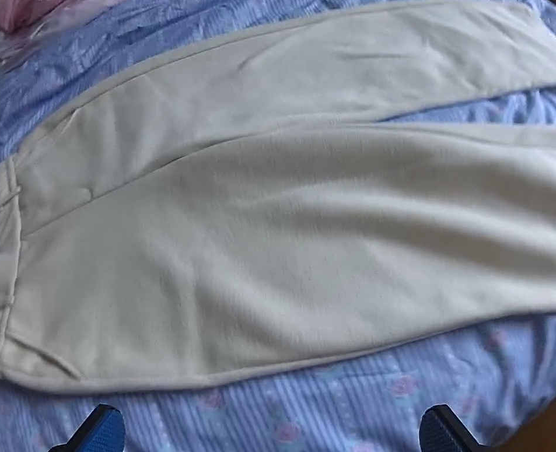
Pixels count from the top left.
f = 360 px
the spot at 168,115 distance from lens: 39.0 centimeters.
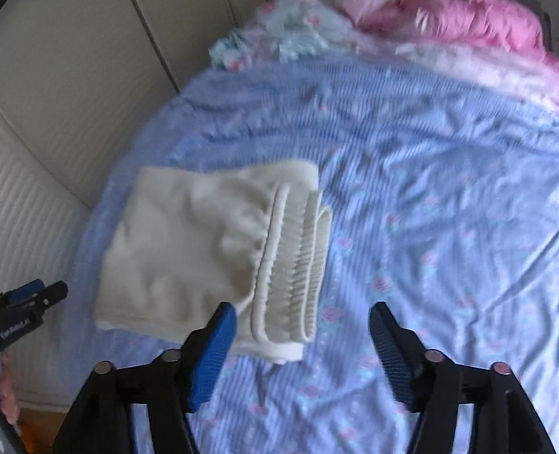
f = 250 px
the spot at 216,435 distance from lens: 23.7 centimeters.
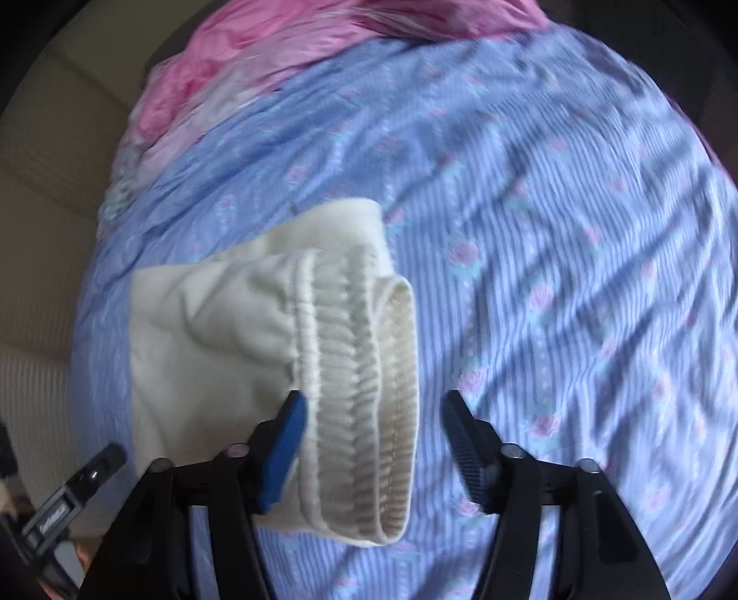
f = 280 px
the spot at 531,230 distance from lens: 16.9 centimeters.
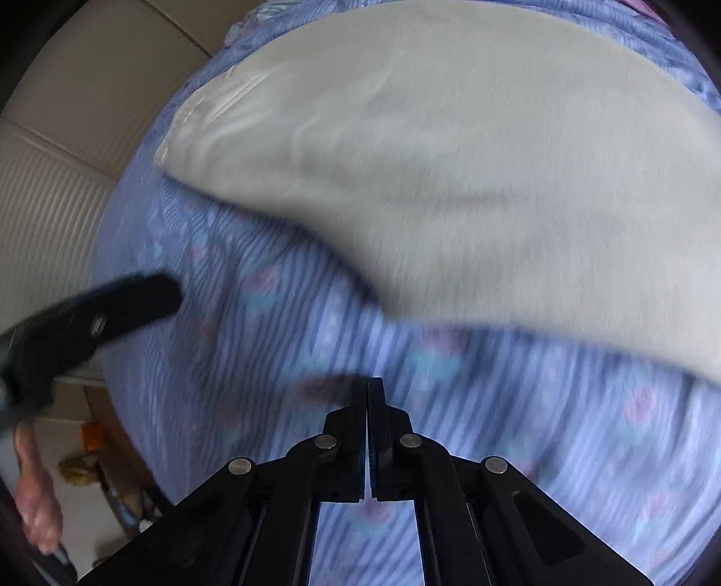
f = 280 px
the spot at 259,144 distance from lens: 15.7 centimeters.
